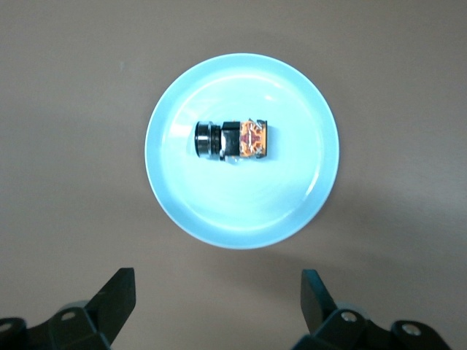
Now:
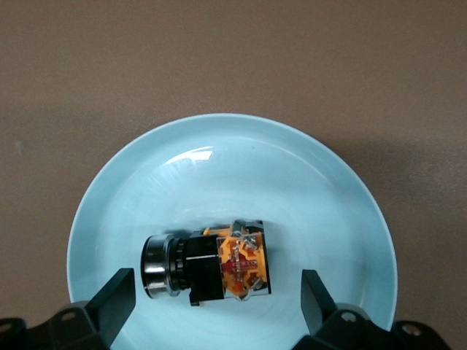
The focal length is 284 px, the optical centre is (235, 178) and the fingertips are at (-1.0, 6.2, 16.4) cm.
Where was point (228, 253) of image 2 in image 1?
[245, 130]
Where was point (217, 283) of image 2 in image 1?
[237, 146]
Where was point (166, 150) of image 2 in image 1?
[211, 74]
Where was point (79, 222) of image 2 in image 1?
[155, 115]
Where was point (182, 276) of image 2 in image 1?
[217, 145]
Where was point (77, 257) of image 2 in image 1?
[152, 135]
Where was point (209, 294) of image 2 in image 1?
[232, 152]
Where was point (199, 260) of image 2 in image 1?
[229, 132]
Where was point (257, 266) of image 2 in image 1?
[260, 139]
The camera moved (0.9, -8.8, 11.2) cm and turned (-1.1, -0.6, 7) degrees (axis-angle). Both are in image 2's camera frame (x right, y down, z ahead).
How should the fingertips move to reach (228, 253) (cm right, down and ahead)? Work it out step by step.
Match in image 1: (245, 130)
Lens distortion: small
Without the rotation = (245, 130) rotated by (1.1, 0.6, -7) degrees = (242, 123)
Disparity in y = 123 - 253 = -130 px
Pixels from centre = 123 - 178 = -55 px
Depth = (focal length · move down - pixels from centre · move ahead) / disparity = (284 · (-8.8) - (-55) · 11.2) / (-130) = (-2499.2 - (-616)) / (-130) = -1883.2 / (-130) = 14.5 cm
Right of the camera = (x - centre x) · depth / focal length = (228 - 235) · 14.5 / 284 = -0.4 cm
Down from the camera = (y - centre y) · depth / focal length = (253 - 178) · 14.5 / 284 = 3.8 cm
From the fingertips = (right, down, depth) - fingertips = (-0.4, 3.8, 14.5) - (-1.0, 6.2, 16.4) = (0.6, -2.4, -1.9) cm
Would closing now pinch that exact spot? no
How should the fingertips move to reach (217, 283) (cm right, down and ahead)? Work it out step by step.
Match in image 1: (237, 146)
Lens distortion: small
Without the rotation = (237, 146) rotated by (1.1, 0.6, -7) degrees = (236, 140)
Disparity in y = 140 - 283 = -143 px
Pixels from centre = 140 - 178 = -38 px
Depth = (focal length · move down - pixels from centre · move ahead) / disparity = (284 · (-8.8) - (-38) · 11.2) / (-143) = (-2499.2 - (-425.6)) / (-143) = -2073.6 / (-143) = 14.5 cm
Right of the camera = (x - centre x) · depth / focal length = (217 - 235) · 14.5 / 284 = -0.9 cm
Down from the camera = (y - centre y) · depth / focal length = (283 - 178) · 14.5 / 284 = 5.4 cm
From the fingertips = (right, down, depth) - fingertips = (-0.9, 5.4, 14.5) - (-1.0, 6.2, 16.4) = (0.1, -0.8, -1.9) cm
Would closing now pinch that exact spot? yes
